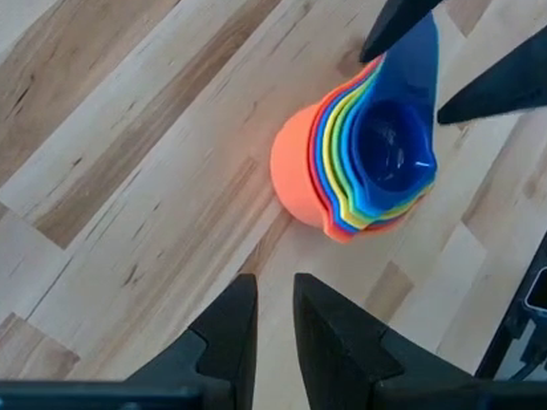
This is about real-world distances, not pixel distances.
the point at <63, 170> / the point at <173, 264> distance: 8cm
depth reading for the point at <233, 201>: 27cm
camera depth of the point at <173, 264>: 25cm
depth at the point at <12, 258>: 21cm
deeper of the point at <385, 315> and the point at <442, 362>: the point at <385, 315>
camera depth of the point at <4, 177>: 21cm
lens-to-point at <63, 170> distance: 22cm
